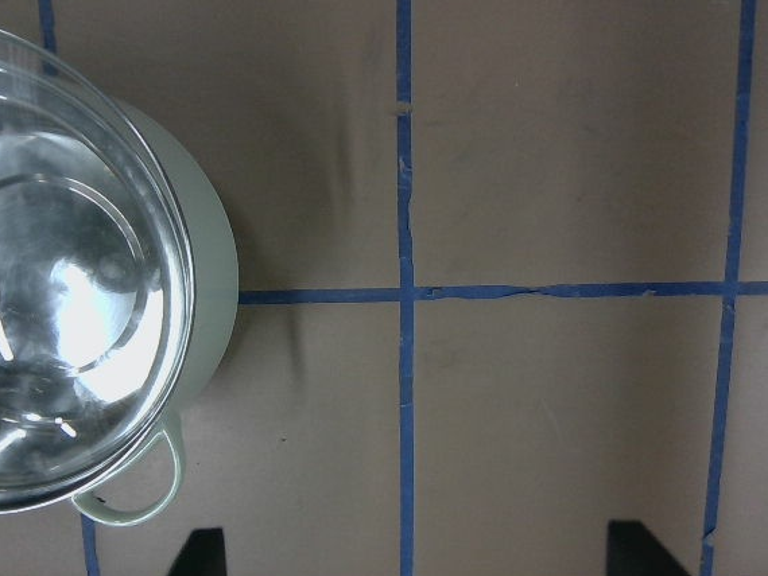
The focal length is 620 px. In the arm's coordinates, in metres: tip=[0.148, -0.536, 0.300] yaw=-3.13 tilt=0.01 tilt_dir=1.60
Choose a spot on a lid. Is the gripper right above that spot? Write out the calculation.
Lid: pixel (46, 178)
Spot straight below the gripper: (383, 350)
Error right in the image ≈ -0.210 m
Error up in the image ≈ 0.121 m
Image right, in the arm's axes = (cos(yaw), sin(yaw)) = (cos(-3.13), sin(-3.13)) = (-1.000, -0.012)
Image up, in the arm's axes = (-sin(yaw), cos(yaw)) = (0.012, -1.000)
Move = error right * image right + error up * image up = -0.210 * (-1.000, -0.012) + 0.121 * (0.012, -1.000) = (0.211, -0.118) m
Goal = tip + move = (0.148, -0.536) + (0.211, -0.118) = (0.359, -0.654) m
Distance to move = sqrt(0.211^2 + (-0.118)^2) = 0.242 m
Lined up (within 0.02 m)? 0.242 >= 0.02, so no
